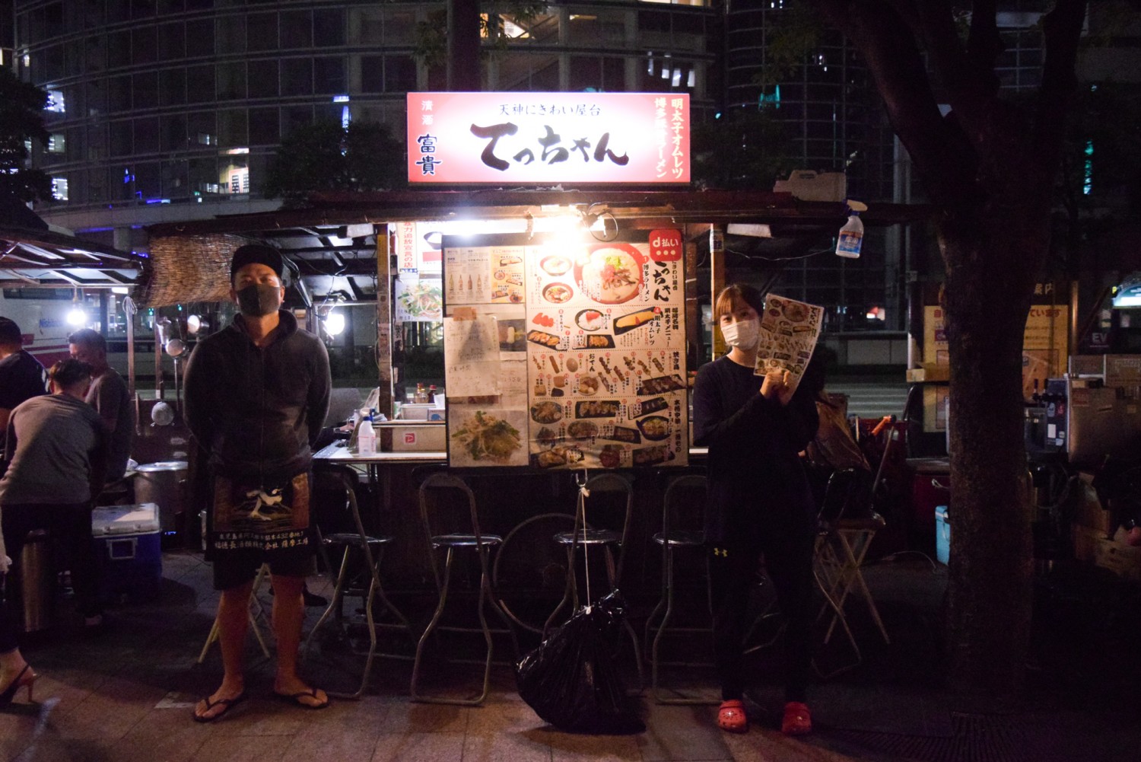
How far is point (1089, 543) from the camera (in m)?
6.555
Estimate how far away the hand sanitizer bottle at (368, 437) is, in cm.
610.9
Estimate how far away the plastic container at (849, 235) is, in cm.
563.7
